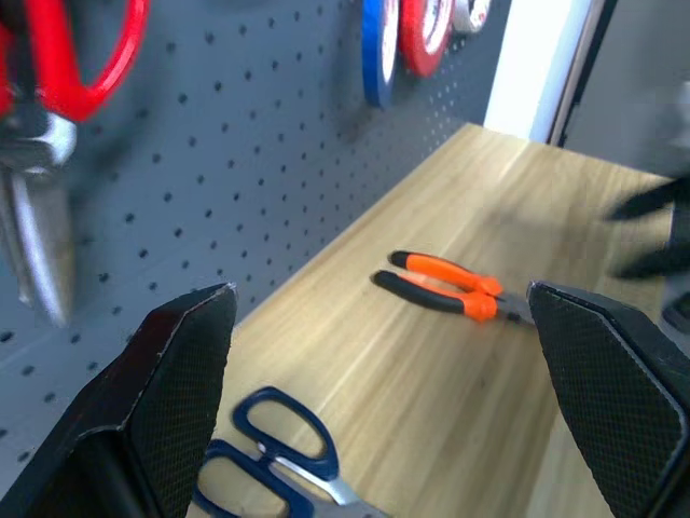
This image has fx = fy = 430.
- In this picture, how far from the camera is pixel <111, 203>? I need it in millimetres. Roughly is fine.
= 205
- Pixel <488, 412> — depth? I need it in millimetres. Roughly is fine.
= 295
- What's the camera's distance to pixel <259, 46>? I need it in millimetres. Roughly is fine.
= 245
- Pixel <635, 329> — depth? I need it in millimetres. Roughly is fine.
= 72
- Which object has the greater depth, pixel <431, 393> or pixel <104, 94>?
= pixel <431, 393>
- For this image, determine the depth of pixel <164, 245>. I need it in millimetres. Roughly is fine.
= 244
